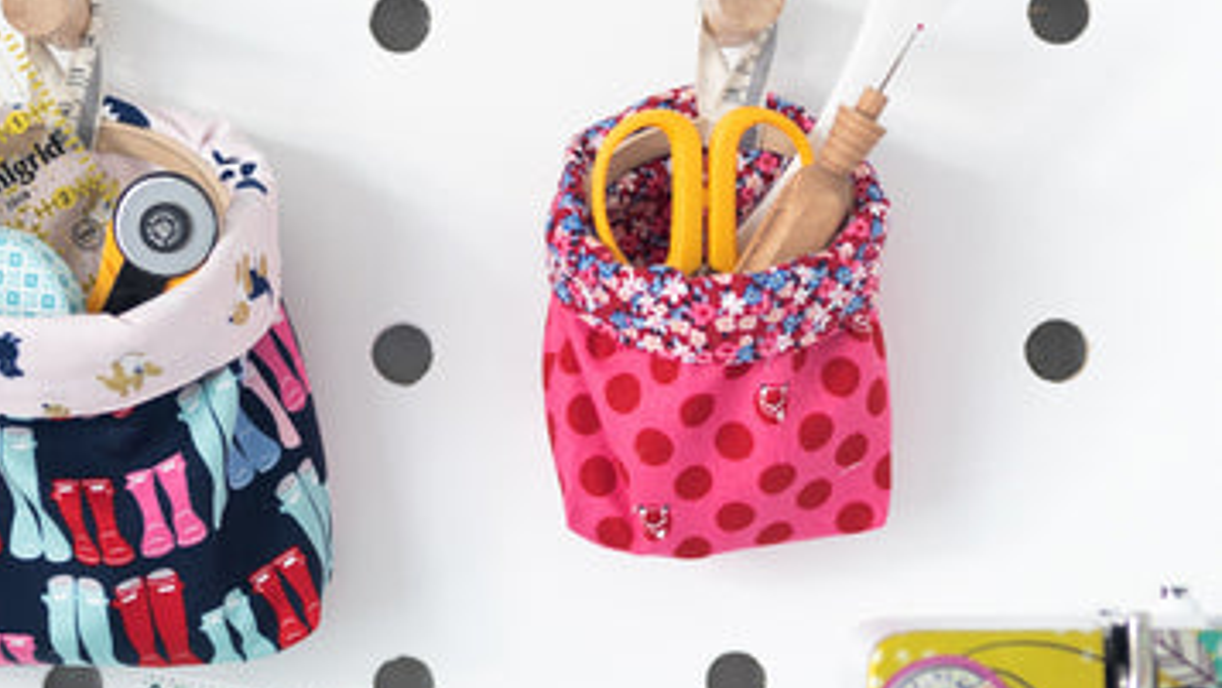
Query: Report the depth value at the pink polka dot basket at (713, 371).
A: 83 inches B: 43 inches
Result: B
Query: What depth would a depth sensor at the camera report for the navy fabric basket at (70, 463)?
A: 75 inches B: 44 inches
Result: B
Query: How far is the navy fabric basket at (70, 463) away from the pink polka dot basket at (713, 371)?
A: 4 inches B: 8 inches C: 15 inches
Result: B
Query: Find the distance between the spot at pixel (922, 313) and the camera.
A: 82 inches B: 46 inches
Result: B
Query: Estimate how far from the lens the spot at pixel (583, 18) is.
A: 46 inches B: 188 inches C: 23 inches D: 93 inches
Result: A
